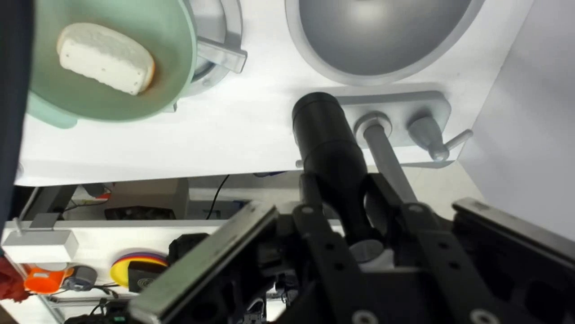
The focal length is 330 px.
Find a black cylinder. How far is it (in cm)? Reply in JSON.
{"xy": [330, 151], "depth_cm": 17.0}
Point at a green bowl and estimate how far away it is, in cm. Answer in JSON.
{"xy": [68, 97], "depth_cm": 22.7}
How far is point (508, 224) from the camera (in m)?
0.112
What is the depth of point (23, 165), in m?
0.352
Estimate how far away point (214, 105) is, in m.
0.321
